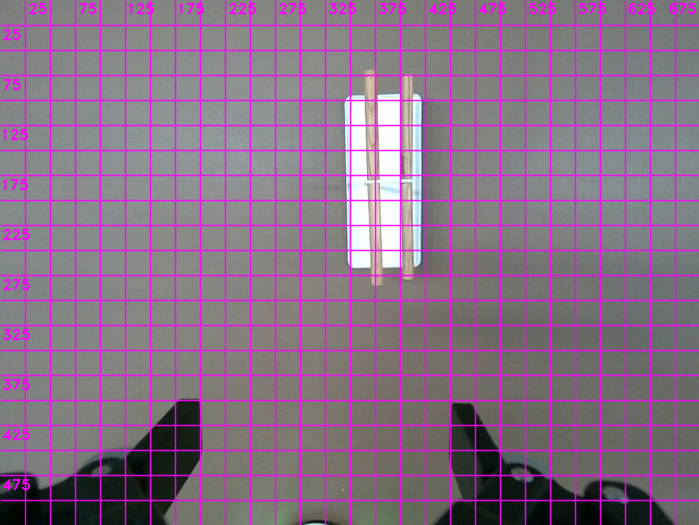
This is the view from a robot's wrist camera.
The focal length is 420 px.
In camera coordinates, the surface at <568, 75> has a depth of 22.7 inches.
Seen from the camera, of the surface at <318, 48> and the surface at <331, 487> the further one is the surface at <331, 487>.
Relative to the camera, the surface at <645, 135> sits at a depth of 23.1 inches.
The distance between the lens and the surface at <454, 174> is 23.8 inches.
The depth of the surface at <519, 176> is 23.7 inches.
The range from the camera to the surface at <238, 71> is 23.3 inches.
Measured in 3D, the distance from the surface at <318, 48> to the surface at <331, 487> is 26.5 inches.
